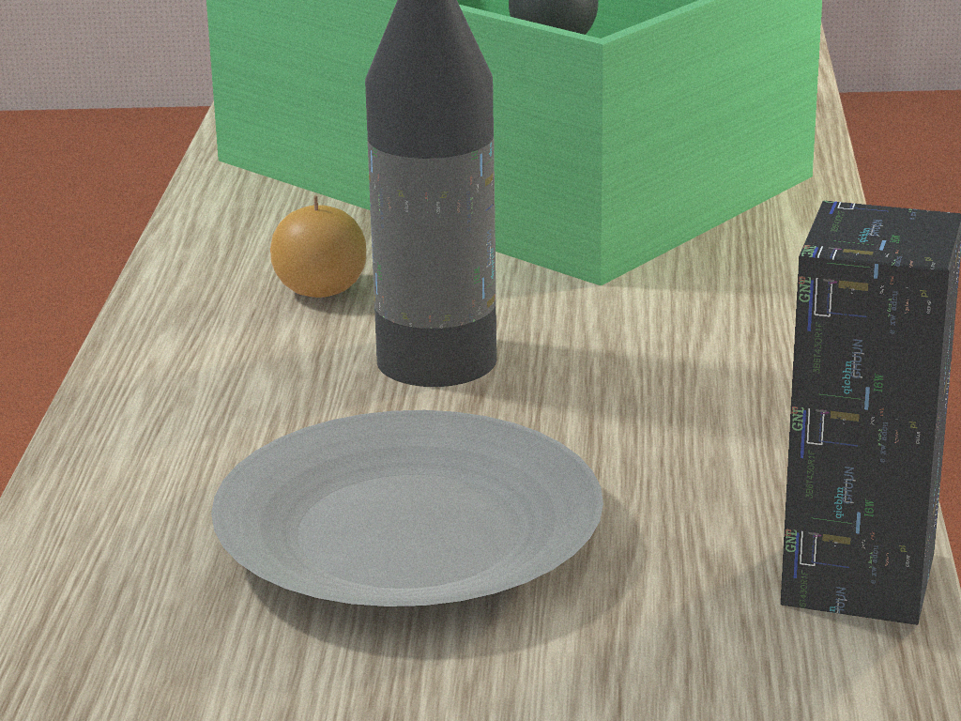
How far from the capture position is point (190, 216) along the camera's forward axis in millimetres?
1581

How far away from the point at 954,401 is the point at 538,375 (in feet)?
6.41

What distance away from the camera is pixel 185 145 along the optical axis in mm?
4193

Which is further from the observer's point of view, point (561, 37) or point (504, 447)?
point (561, 37)

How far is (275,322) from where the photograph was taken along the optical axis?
1413mm

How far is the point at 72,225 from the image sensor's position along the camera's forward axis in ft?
12.59

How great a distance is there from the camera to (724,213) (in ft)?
5.09

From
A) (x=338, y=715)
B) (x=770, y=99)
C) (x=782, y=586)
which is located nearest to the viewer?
(x=338, y=715)

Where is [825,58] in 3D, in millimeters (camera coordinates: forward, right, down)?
(1884, 302, -264)

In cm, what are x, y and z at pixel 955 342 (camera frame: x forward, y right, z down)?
(335.2, 74.1, -2.9)

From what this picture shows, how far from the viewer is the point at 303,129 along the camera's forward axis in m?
1.60

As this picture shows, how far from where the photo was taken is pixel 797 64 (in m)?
1.57

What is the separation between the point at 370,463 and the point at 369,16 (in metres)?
0.42

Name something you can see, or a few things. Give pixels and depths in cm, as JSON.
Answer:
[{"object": "plate", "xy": [407, 508], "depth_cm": 118.4}]

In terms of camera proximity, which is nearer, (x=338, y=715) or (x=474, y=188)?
(x=338, y=715)

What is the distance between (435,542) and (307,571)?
0.07 m

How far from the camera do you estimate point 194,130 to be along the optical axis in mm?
4269

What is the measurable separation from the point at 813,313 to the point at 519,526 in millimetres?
228
